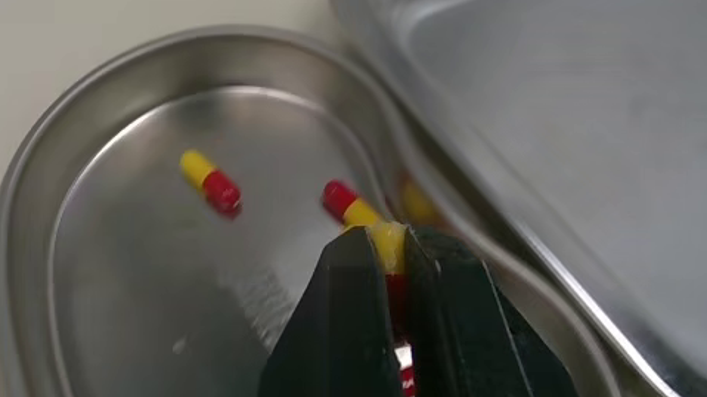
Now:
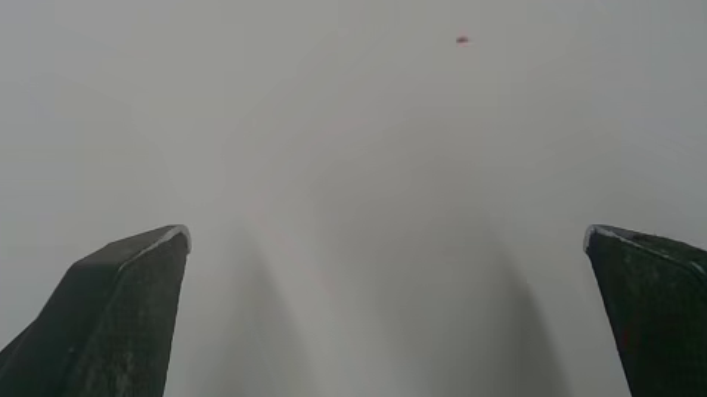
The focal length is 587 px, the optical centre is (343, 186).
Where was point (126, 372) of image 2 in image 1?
on the gripper
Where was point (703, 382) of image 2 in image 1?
on the gripper
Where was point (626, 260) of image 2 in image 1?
on the gripper
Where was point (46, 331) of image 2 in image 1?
on the gripper
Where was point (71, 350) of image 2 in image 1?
on the gripper
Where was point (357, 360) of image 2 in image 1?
out of view
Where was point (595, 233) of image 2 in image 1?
on the gripper
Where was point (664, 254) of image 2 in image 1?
on the gripper
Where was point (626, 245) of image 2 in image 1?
on the gripper
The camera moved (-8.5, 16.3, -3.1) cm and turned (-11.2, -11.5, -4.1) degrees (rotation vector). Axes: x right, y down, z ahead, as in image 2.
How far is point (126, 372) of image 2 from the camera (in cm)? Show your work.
In image 1: it moves with the camera, so can't triangulate
Depth by eye: about 7.2 cm
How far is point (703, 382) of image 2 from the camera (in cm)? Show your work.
In image 1: it moves with the camera, so can't triangulate
Depth by eye: about 7.1 cm
